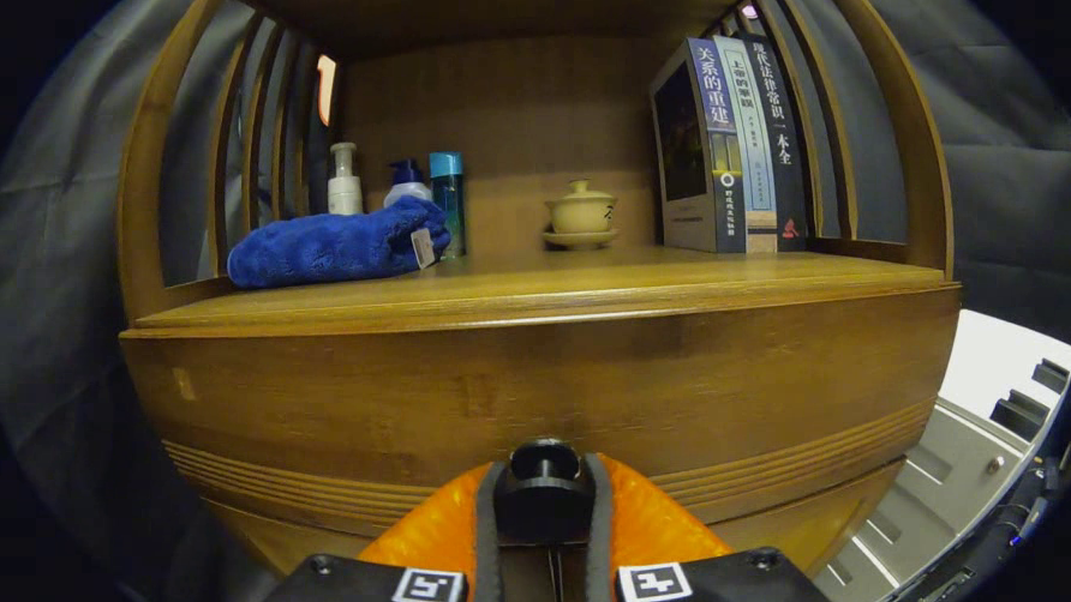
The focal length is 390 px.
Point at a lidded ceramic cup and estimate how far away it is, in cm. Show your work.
Location: (580, 215)
Edges: (550, 216), (613, 213)
Span in the image = sqrt((613 - 550)^2 + (216 - 213)^2) = 63 px
Real span ≈ 7.8 cm
Depth = focal length * real span / span in the image = 390 * 7.8 / 63 = 48.3 cm
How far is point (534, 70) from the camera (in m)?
0.490
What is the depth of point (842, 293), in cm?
16.2
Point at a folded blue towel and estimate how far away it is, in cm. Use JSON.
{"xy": [331, 246], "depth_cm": 29.1}
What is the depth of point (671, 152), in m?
0.410
